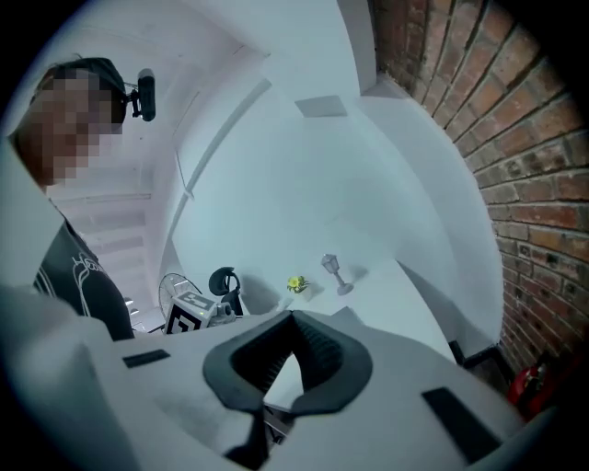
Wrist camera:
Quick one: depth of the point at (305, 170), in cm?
The point at (305, 170) is at a depth of 67.4 cm.
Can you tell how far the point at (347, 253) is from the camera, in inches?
The point at (347, 253) is at a depth of 25.3 in.
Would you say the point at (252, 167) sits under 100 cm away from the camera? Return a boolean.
true
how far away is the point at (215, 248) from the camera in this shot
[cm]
The point at (215, 248) appears at a camera distance of 111.0 cm.
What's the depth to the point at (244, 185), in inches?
The depth of the point at (244, 185) is 34.1 in.
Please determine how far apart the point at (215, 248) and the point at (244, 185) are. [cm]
The vector from the point at (215, 248) to the point at (244, 185) has a length of 61.7 cm.
